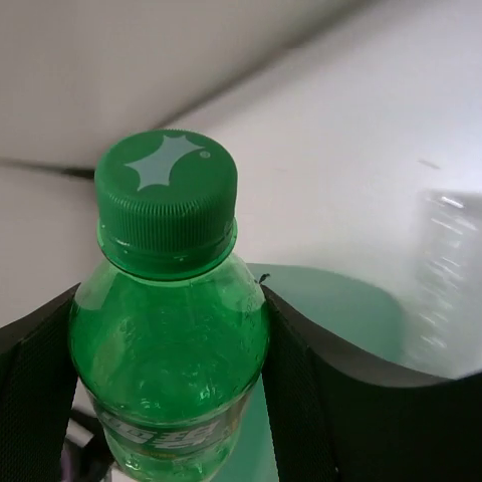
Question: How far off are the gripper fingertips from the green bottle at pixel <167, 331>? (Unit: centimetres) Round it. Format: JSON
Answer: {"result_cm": 5}

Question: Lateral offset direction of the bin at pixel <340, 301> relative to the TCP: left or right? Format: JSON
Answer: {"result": "right"}

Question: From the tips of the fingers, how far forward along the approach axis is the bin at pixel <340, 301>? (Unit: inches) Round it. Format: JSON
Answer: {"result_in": 6}

